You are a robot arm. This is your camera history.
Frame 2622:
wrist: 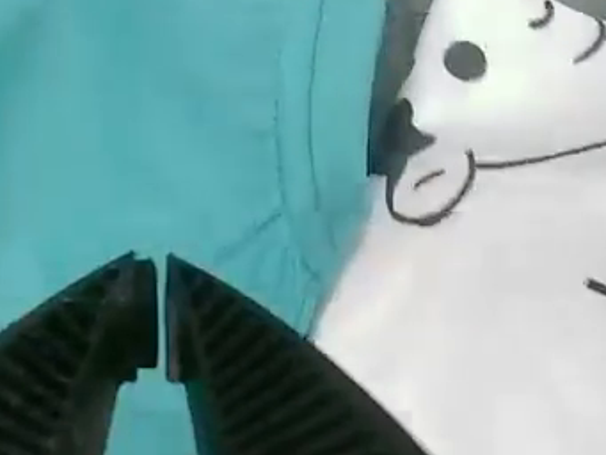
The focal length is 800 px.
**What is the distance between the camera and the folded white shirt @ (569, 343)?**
around 23 cm

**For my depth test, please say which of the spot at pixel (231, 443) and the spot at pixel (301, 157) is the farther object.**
the spot at pixel (301, 157)

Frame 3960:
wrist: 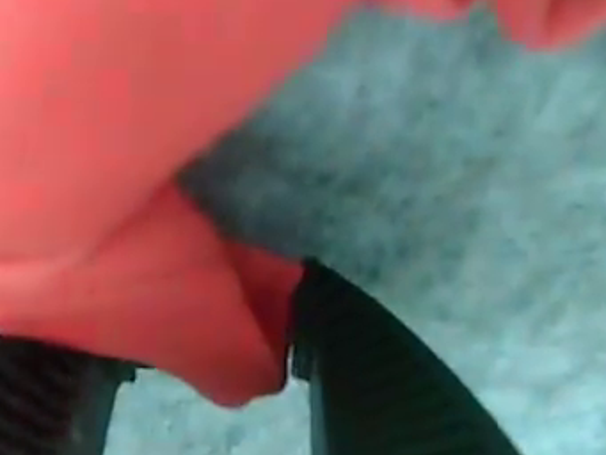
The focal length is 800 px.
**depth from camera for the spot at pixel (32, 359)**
around 10 cm

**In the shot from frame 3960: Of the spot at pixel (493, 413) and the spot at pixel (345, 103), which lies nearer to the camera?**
the spot at pixel (345, 103)

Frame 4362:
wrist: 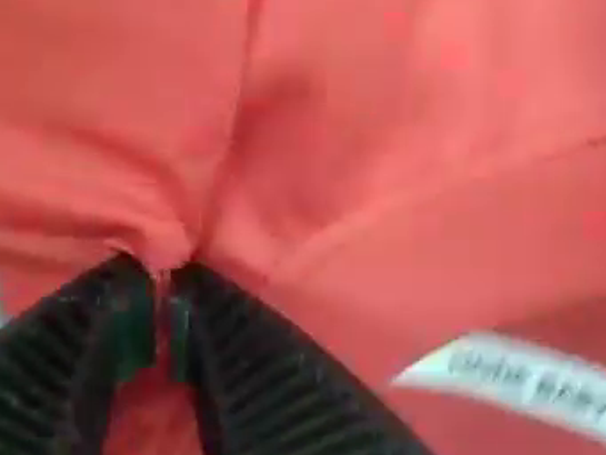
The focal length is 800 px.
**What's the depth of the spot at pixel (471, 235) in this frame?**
around 14 cm

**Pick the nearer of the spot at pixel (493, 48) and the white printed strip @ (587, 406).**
the spot at pixel (493, 48)

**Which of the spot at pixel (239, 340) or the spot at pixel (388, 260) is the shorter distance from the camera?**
the spot at pixel (239, 340)

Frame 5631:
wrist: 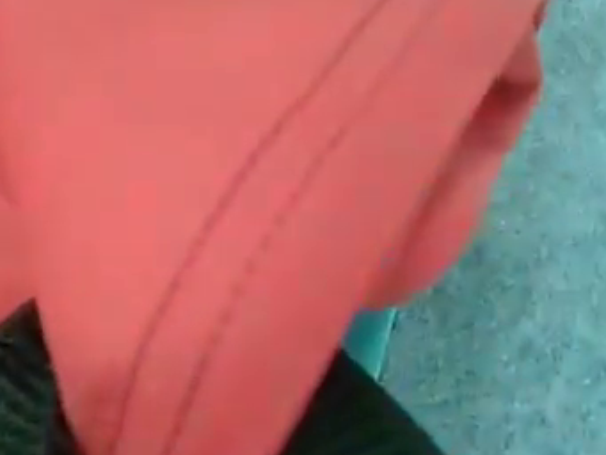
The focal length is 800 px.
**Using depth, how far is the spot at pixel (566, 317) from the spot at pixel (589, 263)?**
around 2 cm

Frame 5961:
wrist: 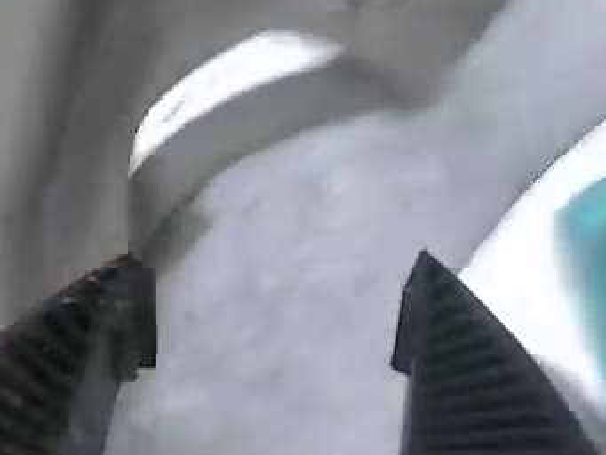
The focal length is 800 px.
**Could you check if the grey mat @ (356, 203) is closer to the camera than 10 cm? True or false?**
false

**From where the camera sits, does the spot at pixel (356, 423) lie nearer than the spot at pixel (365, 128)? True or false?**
false

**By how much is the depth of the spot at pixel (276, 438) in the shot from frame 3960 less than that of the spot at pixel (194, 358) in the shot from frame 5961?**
11 cm

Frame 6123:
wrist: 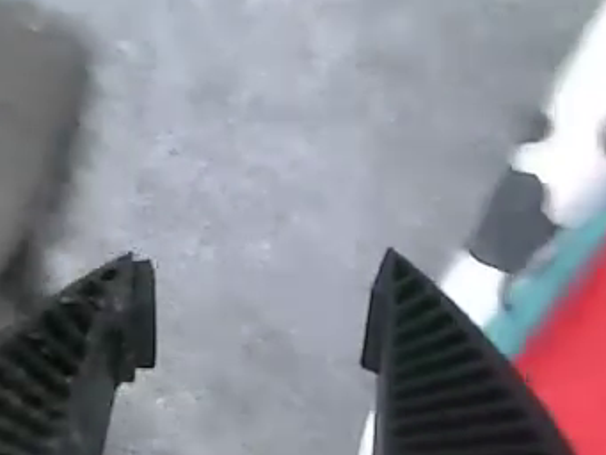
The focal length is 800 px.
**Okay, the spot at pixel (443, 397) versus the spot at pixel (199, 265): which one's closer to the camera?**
the spot at pixel (443, 397)

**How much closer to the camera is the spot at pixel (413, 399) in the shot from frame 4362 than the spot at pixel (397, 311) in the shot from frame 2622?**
8 cm

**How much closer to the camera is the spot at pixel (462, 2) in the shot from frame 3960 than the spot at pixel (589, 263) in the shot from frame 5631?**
16 cm

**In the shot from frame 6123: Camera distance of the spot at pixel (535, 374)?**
around 16 cm

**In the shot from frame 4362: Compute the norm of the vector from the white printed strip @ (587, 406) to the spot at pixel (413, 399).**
around 3 cm

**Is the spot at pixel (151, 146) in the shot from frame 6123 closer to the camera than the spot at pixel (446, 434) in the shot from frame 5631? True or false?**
true

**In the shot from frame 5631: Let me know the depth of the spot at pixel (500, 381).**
around 25 cm

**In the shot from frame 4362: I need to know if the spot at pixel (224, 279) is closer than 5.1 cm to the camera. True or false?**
false

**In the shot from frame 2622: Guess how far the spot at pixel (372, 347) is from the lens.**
around 22 cm

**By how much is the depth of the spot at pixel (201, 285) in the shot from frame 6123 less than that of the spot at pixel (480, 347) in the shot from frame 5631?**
5 cm

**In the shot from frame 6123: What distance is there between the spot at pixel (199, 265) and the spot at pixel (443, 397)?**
around 10 cm

